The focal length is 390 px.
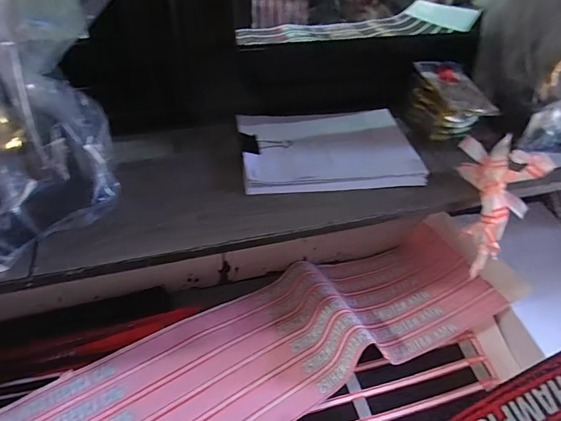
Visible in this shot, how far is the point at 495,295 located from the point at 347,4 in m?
1.980

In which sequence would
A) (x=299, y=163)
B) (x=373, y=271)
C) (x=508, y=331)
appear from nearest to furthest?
1. (x=299, y=163)
2. (x=508, y=331)
3. (x=373, y=271)

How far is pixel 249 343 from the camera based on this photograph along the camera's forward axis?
0.582 meters

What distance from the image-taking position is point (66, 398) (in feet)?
1.681

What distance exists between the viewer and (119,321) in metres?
0.632

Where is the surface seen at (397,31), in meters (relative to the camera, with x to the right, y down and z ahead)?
(0.240, -0.366, 0.792)

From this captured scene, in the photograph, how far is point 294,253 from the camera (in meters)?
0.688

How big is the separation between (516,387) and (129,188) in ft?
1.279

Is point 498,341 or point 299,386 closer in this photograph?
point 299,386

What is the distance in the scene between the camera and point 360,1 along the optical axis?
2003 millimetres

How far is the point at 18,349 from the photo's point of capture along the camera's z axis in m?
0.579

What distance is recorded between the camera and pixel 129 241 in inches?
15.82

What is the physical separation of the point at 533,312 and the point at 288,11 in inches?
57.01

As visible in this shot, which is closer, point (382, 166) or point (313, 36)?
point (382, 166)

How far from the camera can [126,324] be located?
63.8cm

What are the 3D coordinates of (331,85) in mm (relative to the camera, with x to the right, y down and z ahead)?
(80, -194, 601)

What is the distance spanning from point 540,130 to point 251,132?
0.377 meters

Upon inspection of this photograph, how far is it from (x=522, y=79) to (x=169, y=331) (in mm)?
614

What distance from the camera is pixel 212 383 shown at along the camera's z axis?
54.2cm

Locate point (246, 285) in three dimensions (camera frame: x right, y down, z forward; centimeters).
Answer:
(-6.4, 14.1, 72.8)

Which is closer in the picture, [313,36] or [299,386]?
[299,386]

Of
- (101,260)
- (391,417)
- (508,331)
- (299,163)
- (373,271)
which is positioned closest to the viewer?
(101,260)

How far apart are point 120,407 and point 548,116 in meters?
0.676
